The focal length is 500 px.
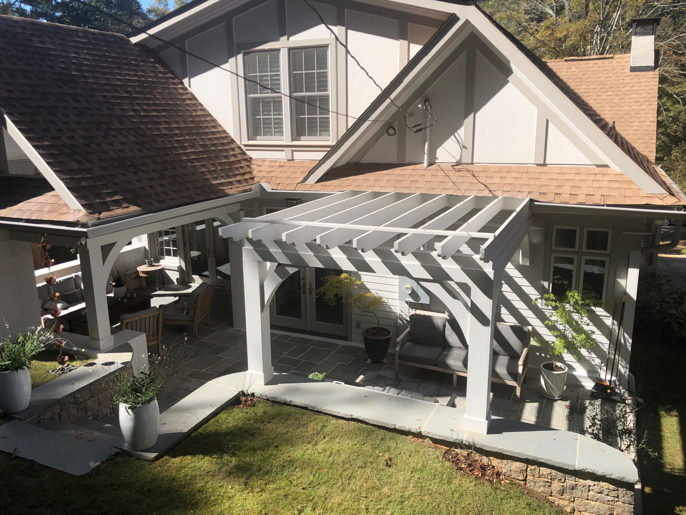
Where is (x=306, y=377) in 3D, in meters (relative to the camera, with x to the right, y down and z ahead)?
(-0.60, 1.97, 8.23)

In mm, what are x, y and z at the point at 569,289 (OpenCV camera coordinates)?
(3893, 556, 8625)

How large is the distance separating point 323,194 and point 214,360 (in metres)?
3.89

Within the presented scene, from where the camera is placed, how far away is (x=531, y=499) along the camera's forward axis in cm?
498

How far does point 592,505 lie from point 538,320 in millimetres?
4287

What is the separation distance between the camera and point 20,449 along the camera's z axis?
17.9ft

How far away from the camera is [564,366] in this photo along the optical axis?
331 inches

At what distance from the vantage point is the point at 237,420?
6.16m

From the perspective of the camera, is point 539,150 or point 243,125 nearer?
point 539,150

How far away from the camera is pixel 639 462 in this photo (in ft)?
23.5

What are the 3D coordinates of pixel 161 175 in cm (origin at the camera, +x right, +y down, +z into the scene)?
(-311, -140, 858)

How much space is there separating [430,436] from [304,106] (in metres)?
7.13

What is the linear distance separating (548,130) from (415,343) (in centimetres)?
438

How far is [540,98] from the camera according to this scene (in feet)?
26.2

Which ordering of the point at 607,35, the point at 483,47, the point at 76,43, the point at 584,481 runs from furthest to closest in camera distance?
the point at 607,35 > the point at 76,43 > the point at 483,47 > the point at 584,481

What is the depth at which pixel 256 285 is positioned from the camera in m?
6.62

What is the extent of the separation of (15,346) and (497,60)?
8107mm

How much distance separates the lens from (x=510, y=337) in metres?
8.78

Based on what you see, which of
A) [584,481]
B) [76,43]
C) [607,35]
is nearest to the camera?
[584,481]

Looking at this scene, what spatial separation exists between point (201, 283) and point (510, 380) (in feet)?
24.9

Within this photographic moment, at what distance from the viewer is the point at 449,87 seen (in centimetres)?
862

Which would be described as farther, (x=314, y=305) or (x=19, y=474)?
(x=314, y=305)
